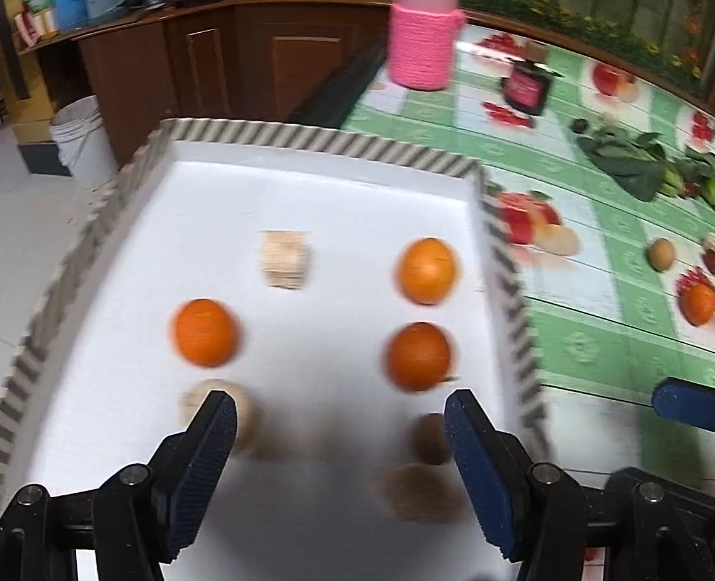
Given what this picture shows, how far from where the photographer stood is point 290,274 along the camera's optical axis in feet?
0.62

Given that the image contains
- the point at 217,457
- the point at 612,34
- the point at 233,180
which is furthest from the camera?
the point at 612,34

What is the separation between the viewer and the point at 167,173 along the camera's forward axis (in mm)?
239

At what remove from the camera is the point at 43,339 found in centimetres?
12.9

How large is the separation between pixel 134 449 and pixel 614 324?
28.1 cm

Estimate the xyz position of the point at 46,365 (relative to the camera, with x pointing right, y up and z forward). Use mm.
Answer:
(-140, -34, 132)

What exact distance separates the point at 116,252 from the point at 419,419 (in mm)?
184

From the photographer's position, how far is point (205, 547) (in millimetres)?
119

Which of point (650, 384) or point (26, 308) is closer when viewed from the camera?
point (650, 384)

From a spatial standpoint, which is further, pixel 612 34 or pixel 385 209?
pixel 612 34

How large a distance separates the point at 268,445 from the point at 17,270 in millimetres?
1634

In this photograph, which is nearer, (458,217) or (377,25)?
(458,217)

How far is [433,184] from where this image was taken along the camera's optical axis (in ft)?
0.85

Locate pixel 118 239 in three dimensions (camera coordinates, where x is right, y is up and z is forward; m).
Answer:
(-0.136, 0.030, 0.191)

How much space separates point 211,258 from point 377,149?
0.13 meters

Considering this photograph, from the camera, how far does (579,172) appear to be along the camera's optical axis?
0.33 meters

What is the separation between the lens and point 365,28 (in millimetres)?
1025

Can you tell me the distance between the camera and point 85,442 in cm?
13.1

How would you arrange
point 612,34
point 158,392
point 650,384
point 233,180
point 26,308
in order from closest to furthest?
point 158,392 → point 650,384 → point 233,180 → point 612,34 → point 26,308

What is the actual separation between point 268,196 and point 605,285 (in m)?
0.24

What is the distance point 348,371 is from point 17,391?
0.15 meters

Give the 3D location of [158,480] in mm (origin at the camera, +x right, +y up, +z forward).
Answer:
(-43, -41, 69)

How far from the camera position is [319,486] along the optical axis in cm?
14.3
